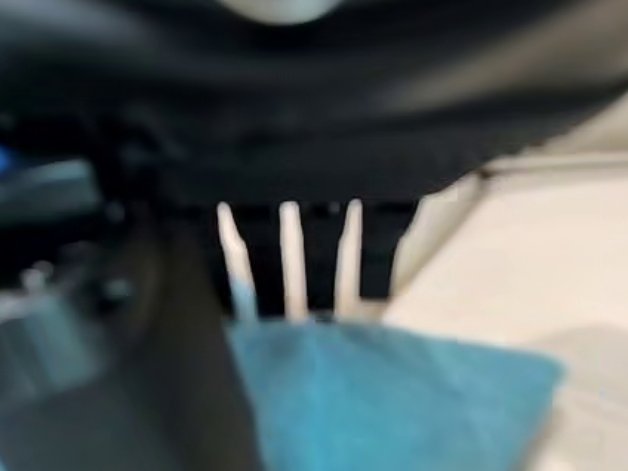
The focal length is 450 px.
From where the picture was taken, the spot at (128, 446) is about 0.064 m away.
The camera sees the spot at (27, 436) at a depth of 0.061 m.
Seen from the camera, the spot at (286, 163) lies at a depth of 0.062 m.
